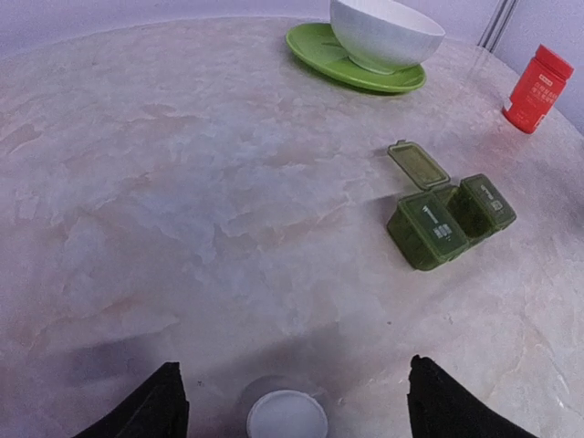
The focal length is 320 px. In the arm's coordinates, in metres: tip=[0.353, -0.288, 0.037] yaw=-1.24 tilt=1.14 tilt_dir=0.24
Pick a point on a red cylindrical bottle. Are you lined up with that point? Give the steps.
Red cylindrical bottle: at (540, 86)
Spot straight below the gripper: (283, 391)
Offset right in the picture ≈ 0.284 m
Offset up in the picture ≈ 0.265 m
Picture right, in the arm's axes = (cos(yaw), sin(yaw)) = (cos(-1.24), sin(-1.24)) = (0.325, -0.946)
Picture up, in the arm's axes = (-sin(yaw), cos(yaw)) = (0.946, 0.325)
Move = offset right × picture right + offset up × picture up = 0.284 × (0.325, -0.946) + 0.265 × (0.946, 0.325) = (0.343, -0.183) m
Goal = tip + move = (0.353, -0.288) + (0.343, -0.183) = (0.696, -0.471) m
Distance to move = √(0.343² + (-0.183)²) = 0.389 m
Lined up (within 0.02 m)? 0.389 ≥ 0.02, so no
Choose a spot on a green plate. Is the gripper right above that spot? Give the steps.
Green plate: at (313, 41)
Spot straight below the gripper: (283, 391)
Offset right in the picture ≈ 0.028 m
Offset up in the picture ≈ 0.321 m
Picture right, in the arm's axes = (cos(yaw), sin(yaw)) = (cos(-1.24), sin(-1.24)) = (0.325, -0.946)
Picture up, in the arm's axes = (-sin(yaw), cos(yaw)) = (0.946, 0.325)
Move = offset right × picture right + offset up × picture up = 0.028 × (0.325, -0.946) + 0.321 × (0.946, 0.325) = (0.313, 0.078) m
Goal = tip + move = (0.353, -0.288) + (0.313, 0.078) = (0.666, -0.210) m
Distance to move = √(0.313² + 0.078²) = 0.323 m
Lined up (within 0.02 m)? 0.323 ≥ 0.02, so no
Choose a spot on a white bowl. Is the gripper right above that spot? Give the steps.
White bowl: at (388, 36)
Spot straight below the gripper: (283, 391)
Offset right in the picture ≈ 0.080 m
Offset up in the picture ≈ 0.253 m
Picture right, in the arm's axes = (cos(yaw), sin(yaw)) = (cos(-1.24), sin(-1.24)) = (0.325, -0.946)
Picture up, in the arm's axes = (-sin(yaw), cos(yaw)) = (0.946, 0.325)
Move = offset right × picture right + offset up × picture up = 0.080 × (0.325, -0.946) + 0.253 × (0.946, 0.325) = (0.265, 0.007) m
Goal = tip + move = (0.353, -0.288) + (0.265, 0.007) = (0.618, -0.281) m
Distance to move = √(0.265² + 0.007²) = 0.265 m
Lined up (within 0.02 m)? 0.265 ≥ 0.02, so no
